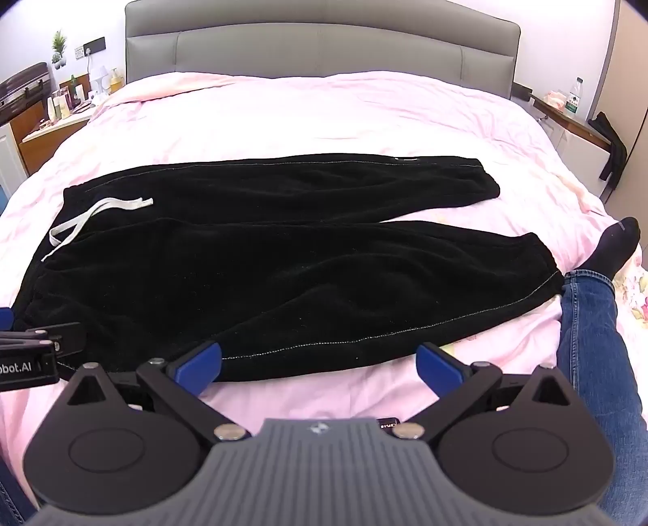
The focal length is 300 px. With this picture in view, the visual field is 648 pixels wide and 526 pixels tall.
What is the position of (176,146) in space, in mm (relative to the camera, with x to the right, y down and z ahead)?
(-324, -286, 582)

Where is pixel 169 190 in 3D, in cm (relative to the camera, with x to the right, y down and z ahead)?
(-26.6, -14.6, 47.2)

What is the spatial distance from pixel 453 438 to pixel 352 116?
829 mm

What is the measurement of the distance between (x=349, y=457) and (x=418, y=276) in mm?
343

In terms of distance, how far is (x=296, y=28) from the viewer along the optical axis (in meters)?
0.952

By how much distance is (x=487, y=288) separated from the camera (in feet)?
1.241

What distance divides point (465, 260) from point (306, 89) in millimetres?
767

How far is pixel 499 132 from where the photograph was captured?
0.796m

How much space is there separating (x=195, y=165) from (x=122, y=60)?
1415mm

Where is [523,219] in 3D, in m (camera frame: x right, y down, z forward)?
(0.430, -0.116, 0.533)

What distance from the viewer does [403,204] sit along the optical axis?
19.47 inches

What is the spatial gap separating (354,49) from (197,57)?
683mm

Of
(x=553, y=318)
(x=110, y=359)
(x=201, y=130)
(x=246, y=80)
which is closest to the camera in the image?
(x=110, y=359)

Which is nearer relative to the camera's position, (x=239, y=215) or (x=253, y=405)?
(x=253, y=405)

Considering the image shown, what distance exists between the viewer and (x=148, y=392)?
0.075 m

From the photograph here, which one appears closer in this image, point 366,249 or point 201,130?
point 366,249

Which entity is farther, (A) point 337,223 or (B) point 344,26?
(B) point 344,26

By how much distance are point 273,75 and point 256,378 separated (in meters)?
1.207

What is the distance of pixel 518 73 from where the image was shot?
1.071 m

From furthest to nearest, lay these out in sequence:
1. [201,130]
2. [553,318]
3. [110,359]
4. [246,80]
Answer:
[246,80] → [201,130] → [553,318] → [110,359]

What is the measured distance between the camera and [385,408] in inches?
10.98

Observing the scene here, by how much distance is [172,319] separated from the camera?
31.4 centimetres

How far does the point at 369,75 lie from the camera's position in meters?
0.887
